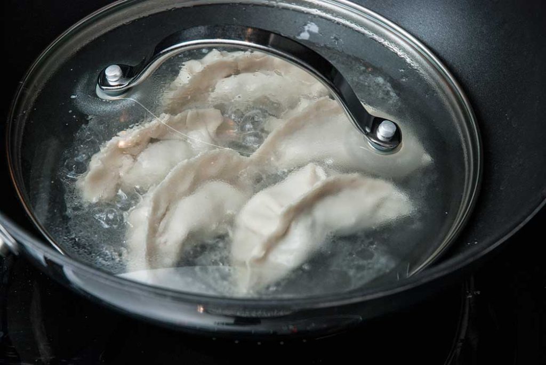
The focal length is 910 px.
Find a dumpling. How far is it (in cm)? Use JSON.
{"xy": [305, 221], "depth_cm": 43.0}
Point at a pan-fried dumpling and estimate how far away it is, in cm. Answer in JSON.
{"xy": [333, 144], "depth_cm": 45.1}
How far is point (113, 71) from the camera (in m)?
0.469
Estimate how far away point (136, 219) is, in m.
0.427
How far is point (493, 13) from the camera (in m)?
0.520
